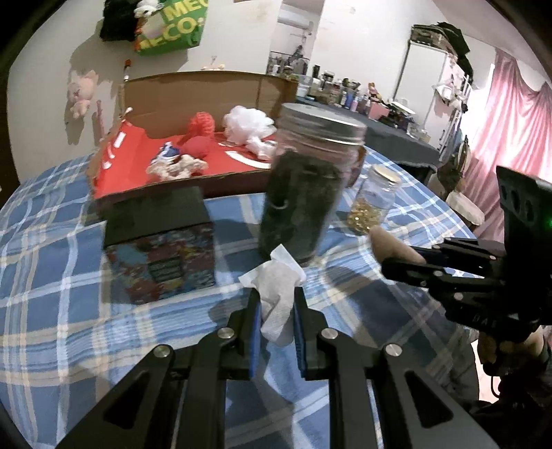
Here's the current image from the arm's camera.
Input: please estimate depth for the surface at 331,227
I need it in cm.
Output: 23.8
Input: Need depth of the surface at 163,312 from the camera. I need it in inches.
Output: 4.9
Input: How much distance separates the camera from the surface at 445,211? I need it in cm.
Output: 35.0
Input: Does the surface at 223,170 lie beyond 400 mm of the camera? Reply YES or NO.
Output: NO
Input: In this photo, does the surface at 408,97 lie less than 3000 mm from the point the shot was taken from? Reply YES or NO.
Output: YES
